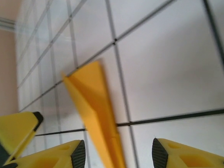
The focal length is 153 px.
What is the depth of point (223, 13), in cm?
10.5
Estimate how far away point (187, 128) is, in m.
0.123
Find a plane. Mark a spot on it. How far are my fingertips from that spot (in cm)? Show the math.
Where the fingertips would meet: at (118, 147), depth ≈ 9.3 cm
Plane: at (94, 108), depth ≈ 21.1 cm
Forward = object depth − fingertip depth = 21.1 − 9.3 = 11.8 cm
Right of the fingertips ≈ -3.1 cm
Down from the fingertips ≈ -1.0 cm
Total distance = √(forward² + right² + down²) = √(11.8² + (-3.1)² + (-1.0)²) = 12.2 cm
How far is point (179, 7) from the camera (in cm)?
12.8
